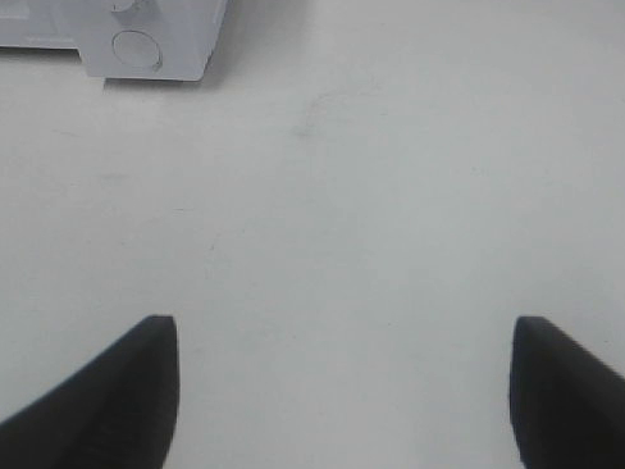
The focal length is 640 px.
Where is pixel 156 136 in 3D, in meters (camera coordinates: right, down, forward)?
(-0.121, -0.076, 0.502)

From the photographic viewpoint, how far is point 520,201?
452mm

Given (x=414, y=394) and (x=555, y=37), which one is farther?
(x=555, y=37)

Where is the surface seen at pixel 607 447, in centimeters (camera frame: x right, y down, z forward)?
(3.9, 2.8, 8.5)

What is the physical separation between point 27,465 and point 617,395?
0.246 ft

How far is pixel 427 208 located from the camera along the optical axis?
1.477 ft

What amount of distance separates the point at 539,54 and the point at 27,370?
0.469 meters

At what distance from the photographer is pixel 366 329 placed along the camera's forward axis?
0.393 metres

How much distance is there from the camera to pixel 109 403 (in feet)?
0.290

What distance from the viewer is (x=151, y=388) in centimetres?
10.5

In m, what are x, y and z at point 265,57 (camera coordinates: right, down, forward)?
(-0.041, -0.157, 0.560)

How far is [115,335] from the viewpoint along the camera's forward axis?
39.7 centimetres

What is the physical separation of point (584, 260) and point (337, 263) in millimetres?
164

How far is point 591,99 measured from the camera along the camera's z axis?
20.40 inches

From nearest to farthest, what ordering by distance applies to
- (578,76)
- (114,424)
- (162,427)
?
(114,424)
(162,427)
(578,76)

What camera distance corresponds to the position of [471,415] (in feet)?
1.177

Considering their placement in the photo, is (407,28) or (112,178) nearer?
(112,178)

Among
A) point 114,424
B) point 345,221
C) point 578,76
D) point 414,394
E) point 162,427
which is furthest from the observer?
point 578,76

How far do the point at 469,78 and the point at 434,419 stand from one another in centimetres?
30.4

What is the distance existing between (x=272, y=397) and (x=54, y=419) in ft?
0.967

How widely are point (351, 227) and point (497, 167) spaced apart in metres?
0.126

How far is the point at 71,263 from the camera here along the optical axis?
43.1 cm

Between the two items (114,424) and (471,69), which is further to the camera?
(471,69)
